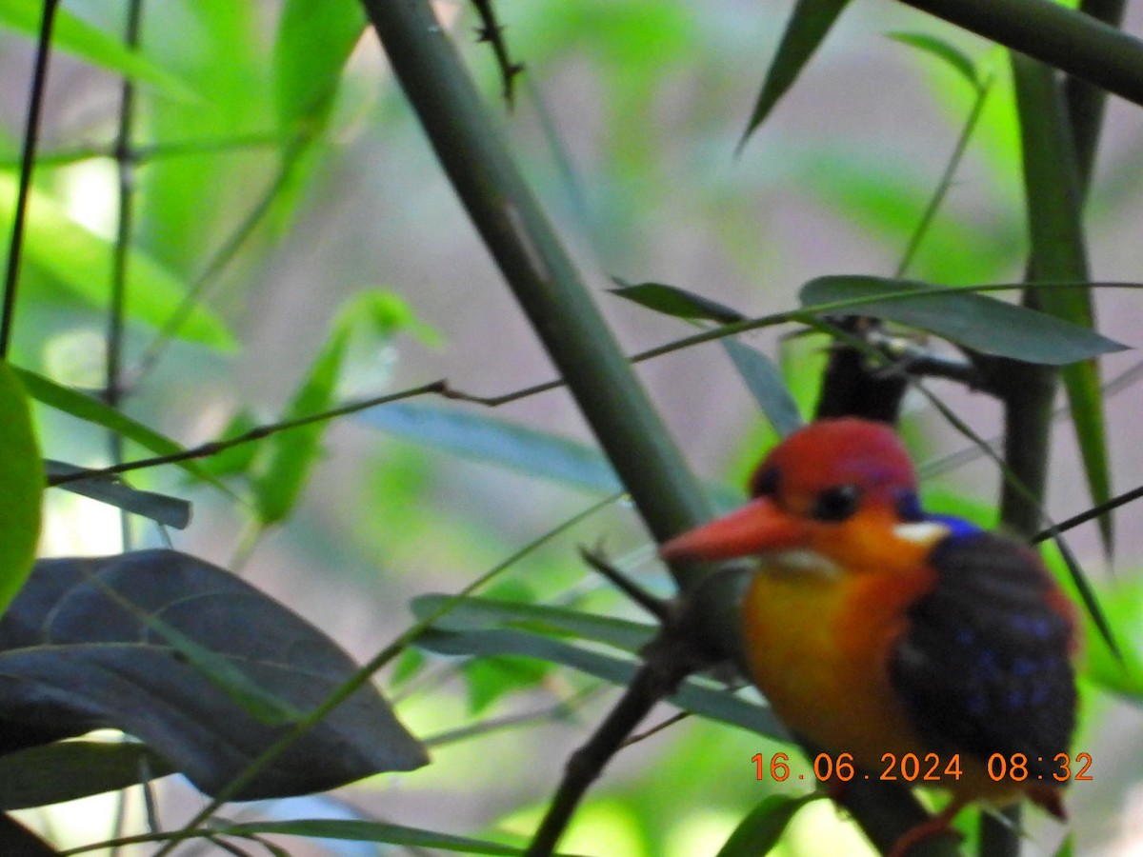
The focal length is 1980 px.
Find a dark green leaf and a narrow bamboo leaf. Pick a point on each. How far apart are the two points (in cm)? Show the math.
Dark green leaf: at (605, 670), depth: about 38.9 cm
Narrow bamboo leaf: at (1059, 252), depth: about 39.6 cm
Offset across the image: about 12.3 cm
Depth offset = 39.6 - 38.9 = 0.7 cm
Straight-line distance = sqrt(offset across the image^2 + depth offset^2) = sqrt(12.3^2 + 0.7^2) = 12.3 cm
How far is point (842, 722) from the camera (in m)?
0.403
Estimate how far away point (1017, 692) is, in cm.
40.4
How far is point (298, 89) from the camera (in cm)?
50.5
